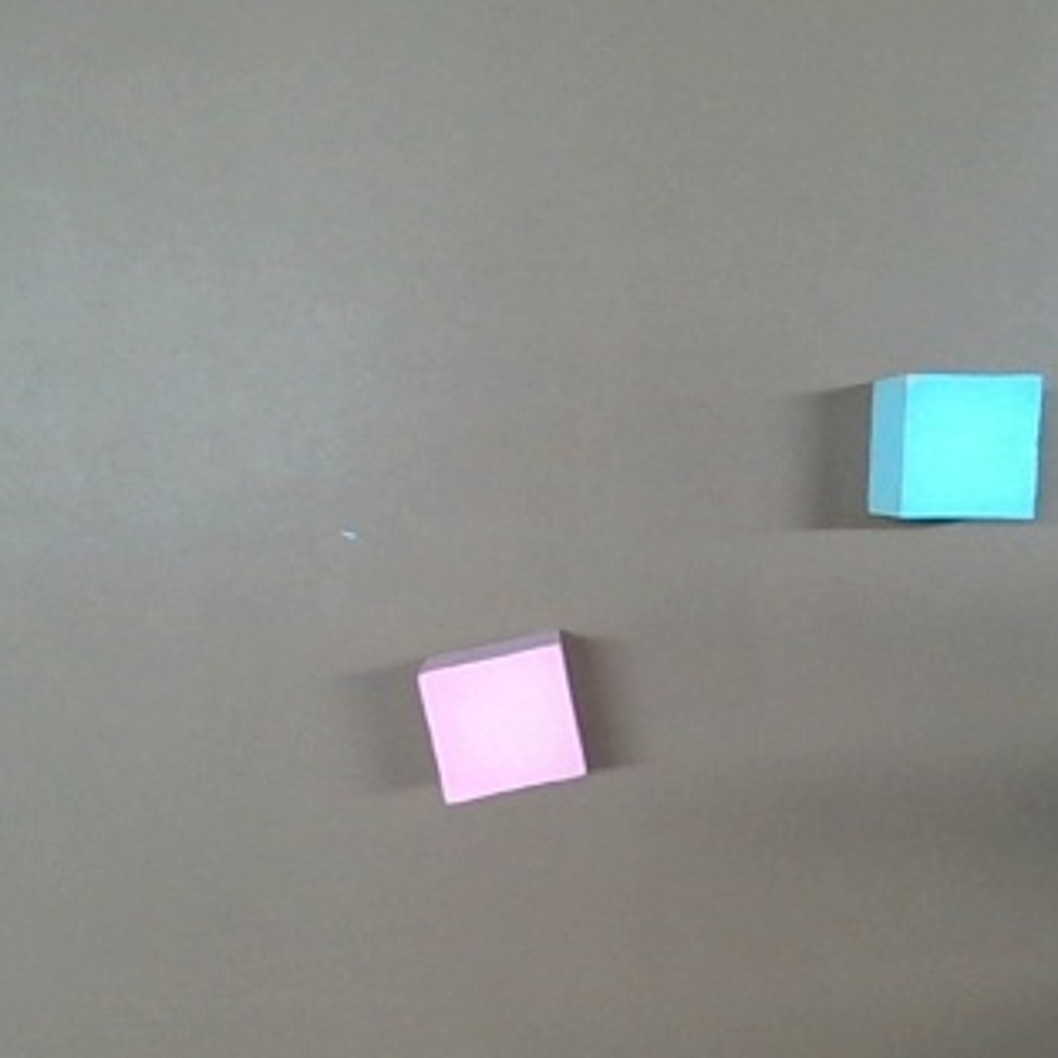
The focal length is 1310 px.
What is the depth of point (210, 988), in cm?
64.5
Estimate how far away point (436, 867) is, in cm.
64.0
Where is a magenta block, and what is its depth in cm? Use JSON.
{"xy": [500, 709], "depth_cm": 57.0}
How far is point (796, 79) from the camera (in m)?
0.591
